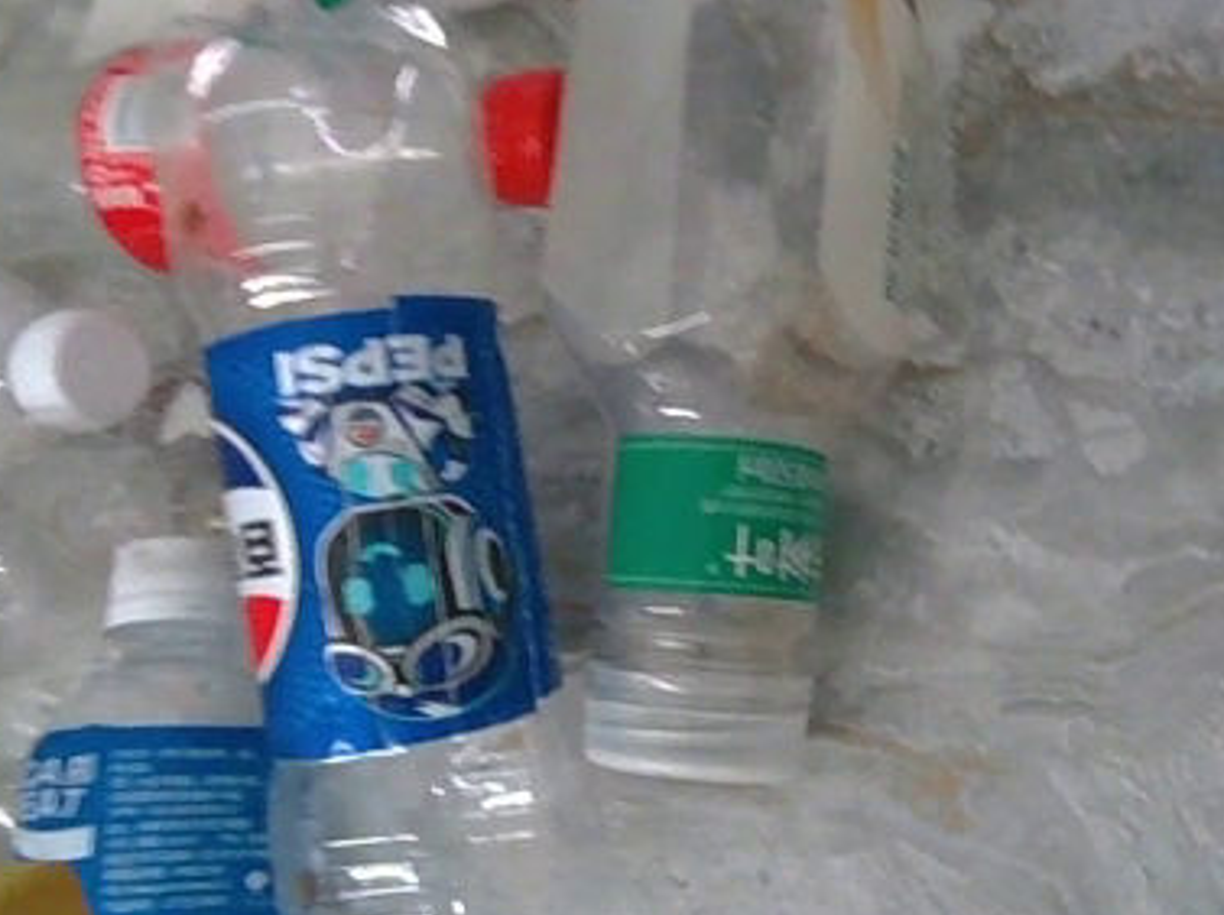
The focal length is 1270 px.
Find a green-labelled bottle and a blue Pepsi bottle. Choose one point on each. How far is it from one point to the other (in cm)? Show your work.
Green-labelled bottle: pixel (712, 553), depth ~ 21.4 cm
Blue Pepsi bottle: pixel (387, 520), depth ~ 21.9 cm
Gap across the image ~ 5.6 cm
Depth gap = 21.9 - 21.4 = 0.5 cm
Total distance = sqrt(gap across the image**2 + depth gap**2) = sqrt(5.6**2 + 0.5**2) = 5.6 cm
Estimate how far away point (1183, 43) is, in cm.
24.3
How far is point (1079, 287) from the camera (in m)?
0.24
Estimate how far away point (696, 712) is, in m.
0.21
